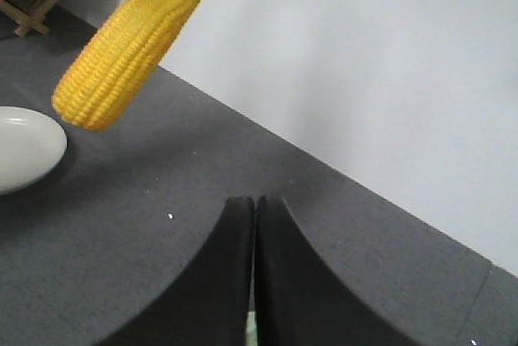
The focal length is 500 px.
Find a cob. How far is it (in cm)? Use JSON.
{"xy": [124, 51], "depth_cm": 35.5}
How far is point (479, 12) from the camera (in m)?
0.624
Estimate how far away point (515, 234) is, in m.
0.693
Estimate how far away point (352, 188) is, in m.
0.809
